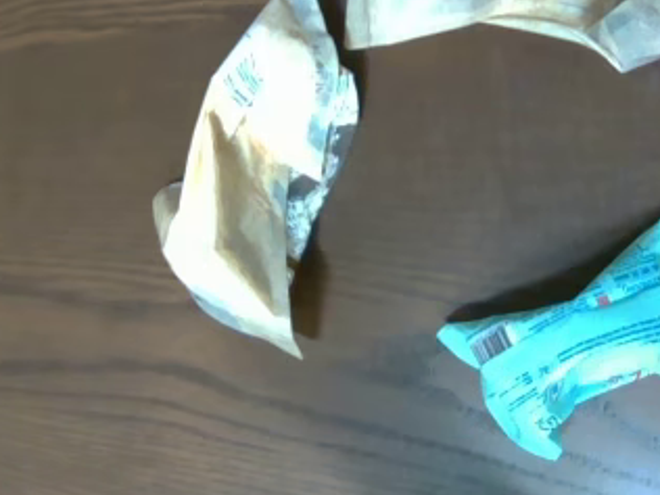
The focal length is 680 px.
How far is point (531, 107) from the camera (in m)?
0.359
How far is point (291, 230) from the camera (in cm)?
40.3
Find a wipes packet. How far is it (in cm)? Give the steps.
Location: (234, 216)
Edges: (192, 138), (334, 173)
Size in the image = sqrt((334 - 192)^2 + (173 - 138)^2) = 146 px
True size ≈ 8.7 cm
Depth = focal length * true size / size in the image = 680 * 8.7 / 146 = 40.5 cm
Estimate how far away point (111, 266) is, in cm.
48.4
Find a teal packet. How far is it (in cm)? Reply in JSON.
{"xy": [642, 326], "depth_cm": 29.9}
